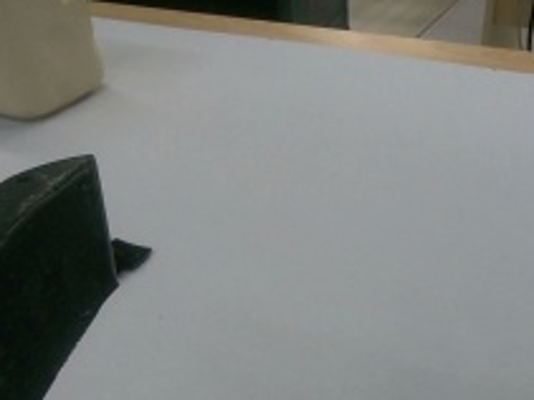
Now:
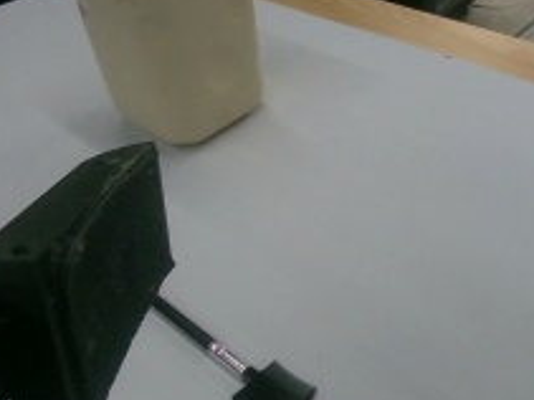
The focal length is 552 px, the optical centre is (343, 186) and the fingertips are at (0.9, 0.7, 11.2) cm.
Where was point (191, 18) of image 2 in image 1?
out of view
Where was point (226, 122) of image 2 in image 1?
[70, 98]
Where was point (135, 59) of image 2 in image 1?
out of view
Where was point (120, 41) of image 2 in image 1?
out of view
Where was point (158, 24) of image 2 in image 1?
out of view
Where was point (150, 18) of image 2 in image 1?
out of view
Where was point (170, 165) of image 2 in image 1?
[14, 136]
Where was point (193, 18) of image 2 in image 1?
out of view
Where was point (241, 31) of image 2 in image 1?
[73, 10]
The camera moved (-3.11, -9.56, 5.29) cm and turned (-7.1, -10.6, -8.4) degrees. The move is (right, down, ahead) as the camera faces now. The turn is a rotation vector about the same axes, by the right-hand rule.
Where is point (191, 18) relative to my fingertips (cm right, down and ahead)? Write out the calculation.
In image 1: out of view, so can't triangulate
Depth ~ 29.6 cm
Right of the camera = (x - centre x) * depth / focal length = (191 - 343) * 29.6 / 552 = -8.2 cm
Down from the camera = (y - centre y) * depth / focal length = (18 - 186) * 29.6 / 552 = -9.0 cm
Offset = (right, down, depth) - fingertips = (-8.2, -9.0, 29.6) - (0.9, 0.7, 11.2) = (-9.1, -9.7, 18.4) cm
Would closing now pinch that exact spot? no
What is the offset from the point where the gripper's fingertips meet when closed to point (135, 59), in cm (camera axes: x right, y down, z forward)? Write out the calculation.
In image 1: out of view, so can't triangulate
Depth ~ 30.7 cm
Right of the camera = (x - centre x) * depth / focal length = (135 - 343) * 30.7 / 552 = -11.6 cm
Down from the camera = (y - centre y) * depth / focal length = (59 - 186) * 30.7 / 552 = -7.1 cm
Offset = (right, down, depth) - fingertips = (-11.6, -7.1, 30.7) - (0.9, 0.7, 11.2) = (-12.5, -7.8, 19.5) cm
Would closing now pinch that exact spot? no
